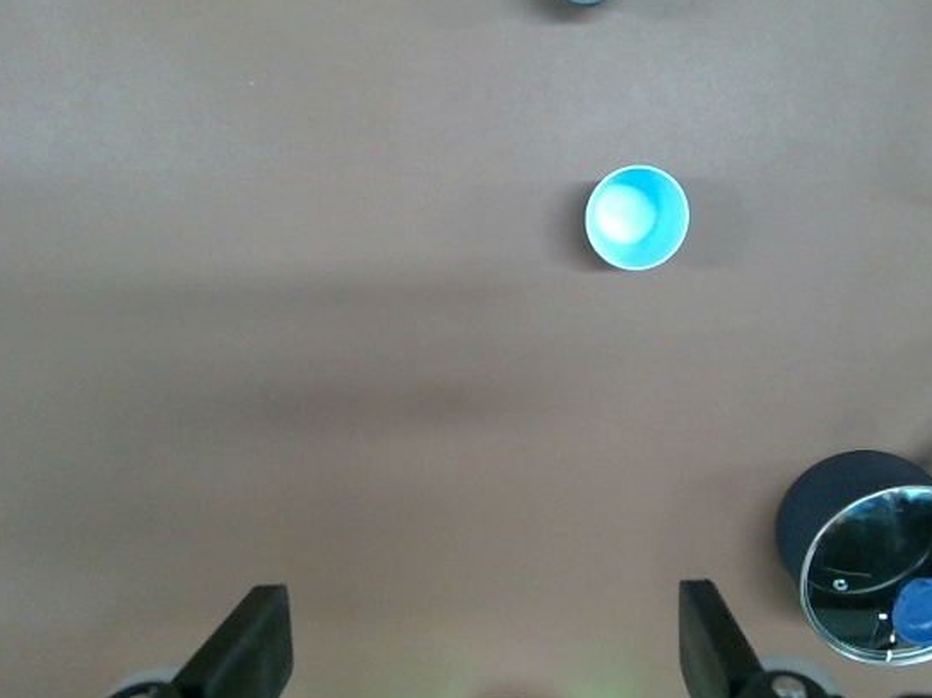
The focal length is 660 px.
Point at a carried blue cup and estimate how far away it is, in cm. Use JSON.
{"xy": [638, 211], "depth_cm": 55.4}
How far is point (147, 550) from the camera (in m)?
0.660
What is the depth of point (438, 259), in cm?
58.0
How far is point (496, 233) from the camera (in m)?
0.573
